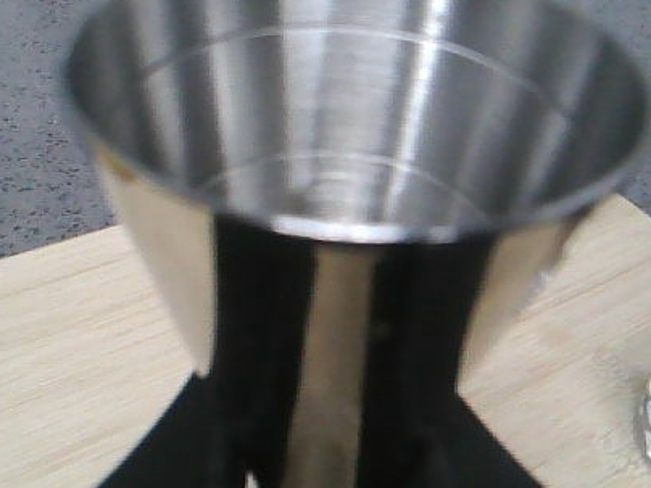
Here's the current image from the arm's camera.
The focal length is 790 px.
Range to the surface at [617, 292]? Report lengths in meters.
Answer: 0.269m
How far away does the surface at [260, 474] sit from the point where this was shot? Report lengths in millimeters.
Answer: 79mm
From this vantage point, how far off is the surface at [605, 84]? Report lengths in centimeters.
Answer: 7.9cm
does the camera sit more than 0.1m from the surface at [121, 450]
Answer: yes
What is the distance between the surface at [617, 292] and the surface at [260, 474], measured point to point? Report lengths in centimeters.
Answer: 21.7cm
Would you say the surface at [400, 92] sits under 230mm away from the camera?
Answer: yes
